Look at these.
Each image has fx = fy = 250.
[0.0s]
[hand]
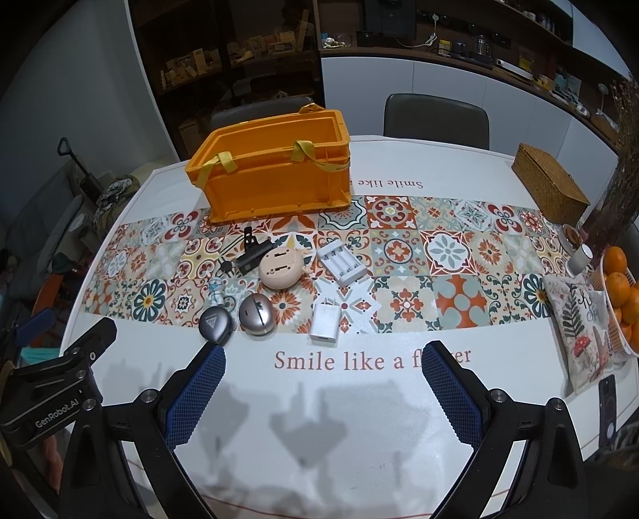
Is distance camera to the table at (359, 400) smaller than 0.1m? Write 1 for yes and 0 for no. 0
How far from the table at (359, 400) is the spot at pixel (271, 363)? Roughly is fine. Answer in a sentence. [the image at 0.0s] The real-world distance between the spot at pixel (271, 363) and the table at (359, 400) is approximately 0.13m.
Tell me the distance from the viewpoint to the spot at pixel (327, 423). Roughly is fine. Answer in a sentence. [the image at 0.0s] The camera is separated from the spot at pixel (327, 423) by 0.27m.
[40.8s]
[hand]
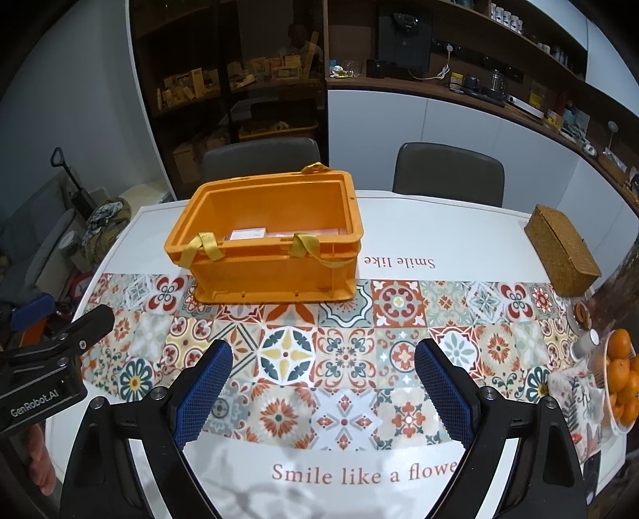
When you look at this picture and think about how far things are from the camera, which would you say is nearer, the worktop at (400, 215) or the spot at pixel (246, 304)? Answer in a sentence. Between the worktop at (400, 215) and the spot at pixel (246, 304), the one more in the foreground is the spot at pixel (246, 304).
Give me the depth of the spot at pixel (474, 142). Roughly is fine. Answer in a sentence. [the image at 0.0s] Measured from the camera, the spot at pixel (474, 142) is 0.62m away.
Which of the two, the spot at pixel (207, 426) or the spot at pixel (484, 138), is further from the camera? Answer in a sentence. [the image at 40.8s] In terms of distance to the camera, between the spot at pixel (207, 426) and the spot at pixel (484, 138) the larger belongs to the spot at pixel (484, 138).
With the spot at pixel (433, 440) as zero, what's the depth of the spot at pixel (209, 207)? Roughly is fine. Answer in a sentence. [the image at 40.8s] Along the optical axis, the spot at pixel (209, 207) is offset behind the spot at pixel (433, 440) by 0.17m.
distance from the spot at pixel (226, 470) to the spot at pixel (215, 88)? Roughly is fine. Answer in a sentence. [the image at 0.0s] Measured point to point, the spot at pixel (226, 470) and the spot at pixel (215, 88) are 1.91m apart.
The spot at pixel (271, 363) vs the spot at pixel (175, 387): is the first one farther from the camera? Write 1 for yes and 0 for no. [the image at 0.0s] 1
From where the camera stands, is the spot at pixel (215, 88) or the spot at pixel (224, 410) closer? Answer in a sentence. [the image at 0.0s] Looking at the spot at pixel (215, 88) and the spot at pixel (224, 410), what sits nearer the lens is the spot at pixel (224, 410).
